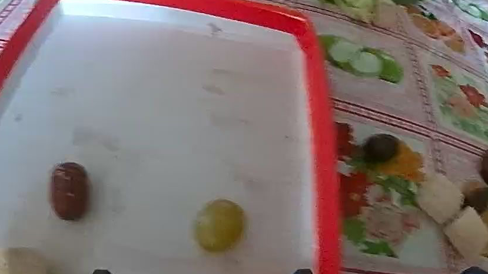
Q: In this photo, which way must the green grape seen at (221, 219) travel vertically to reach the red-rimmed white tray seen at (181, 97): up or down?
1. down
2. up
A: 2
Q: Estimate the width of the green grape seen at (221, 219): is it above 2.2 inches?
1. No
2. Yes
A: 1
